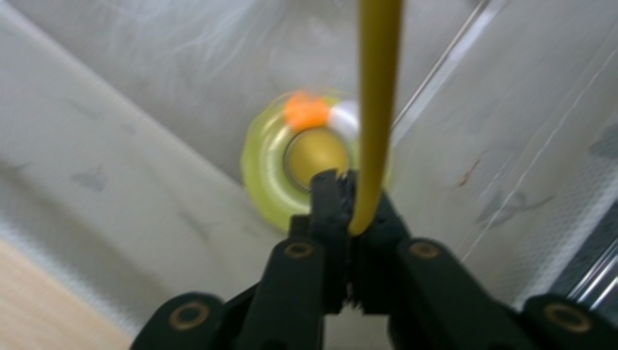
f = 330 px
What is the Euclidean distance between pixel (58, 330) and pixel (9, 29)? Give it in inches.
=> 9.4
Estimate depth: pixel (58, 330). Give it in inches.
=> 10.7
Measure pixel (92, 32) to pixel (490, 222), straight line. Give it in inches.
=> 11.7
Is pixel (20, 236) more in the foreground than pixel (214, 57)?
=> yes
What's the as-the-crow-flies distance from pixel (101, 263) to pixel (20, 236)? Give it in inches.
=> 0.6
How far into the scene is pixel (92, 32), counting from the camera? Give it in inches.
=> 10.0
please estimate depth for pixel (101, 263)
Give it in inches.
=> 3.0
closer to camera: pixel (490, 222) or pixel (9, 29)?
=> pixel (490, 222)
